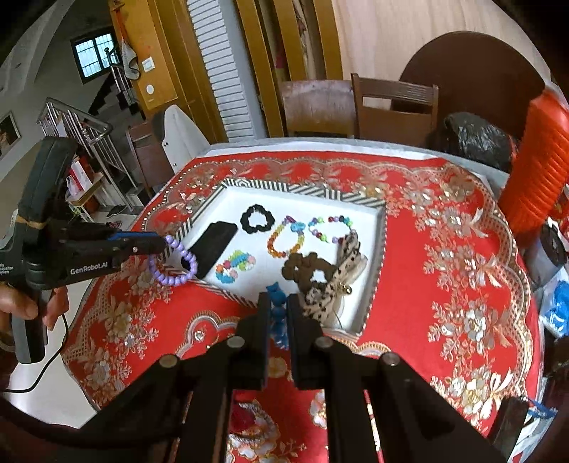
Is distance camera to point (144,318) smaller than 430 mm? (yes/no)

Yes.

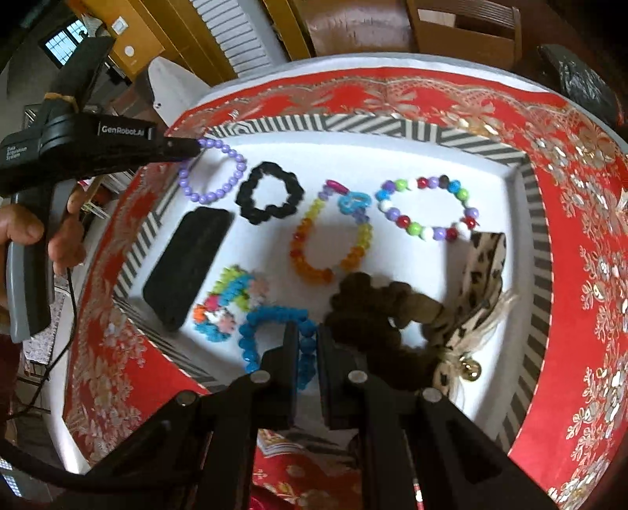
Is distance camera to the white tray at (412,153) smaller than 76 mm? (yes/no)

No.

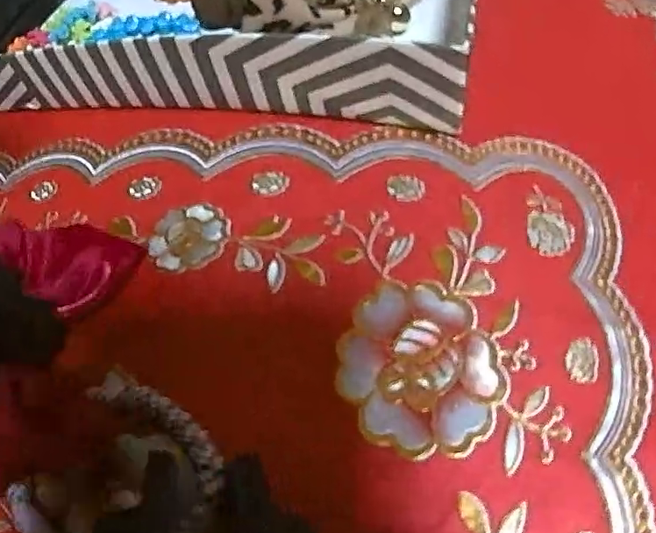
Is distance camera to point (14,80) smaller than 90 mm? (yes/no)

No.

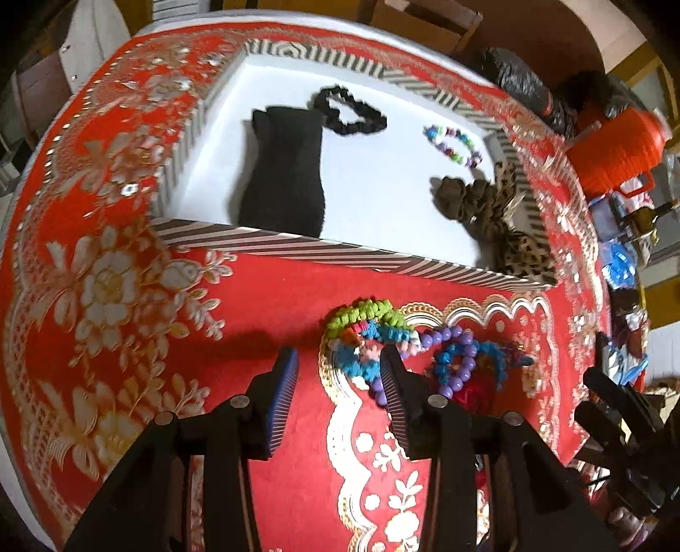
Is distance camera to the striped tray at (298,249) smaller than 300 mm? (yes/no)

Yes.

